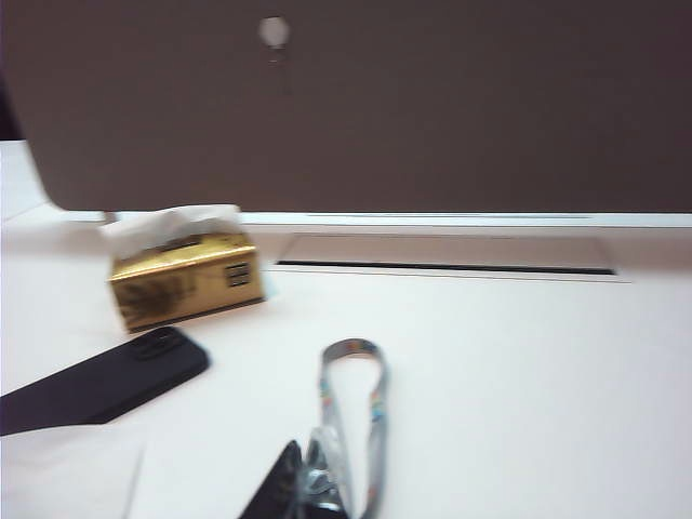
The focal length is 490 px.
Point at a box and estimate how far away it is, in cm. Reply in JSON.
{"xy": [198, 275], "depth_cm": 46.9}
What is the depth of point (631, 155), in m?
0.573
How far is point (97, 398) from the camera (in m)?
0.367
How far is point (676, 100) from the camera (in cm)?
53.9
